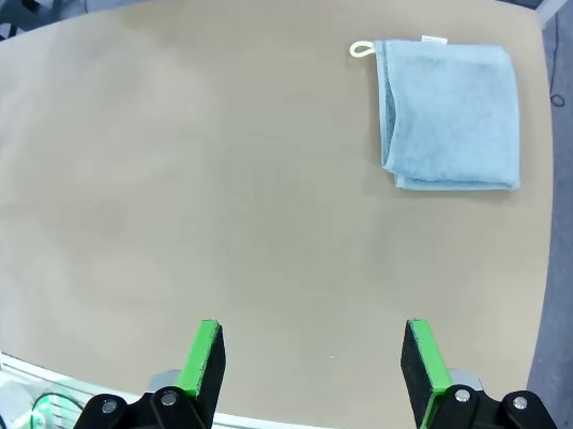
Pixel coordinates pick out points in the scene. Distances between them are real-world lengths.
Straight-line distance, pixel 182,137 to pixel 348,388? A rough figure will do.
0.39 metres
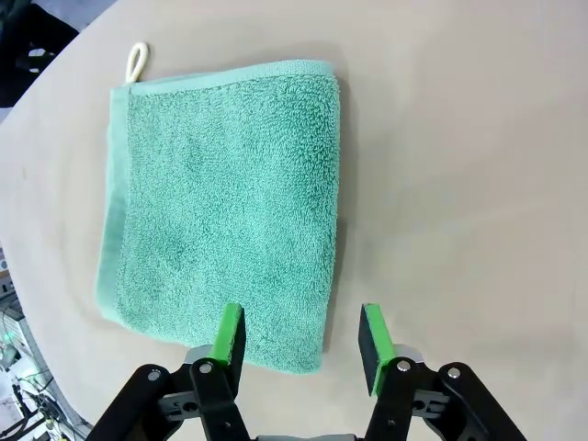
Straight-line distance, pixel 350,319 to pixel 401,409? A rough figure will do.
0.12 metres
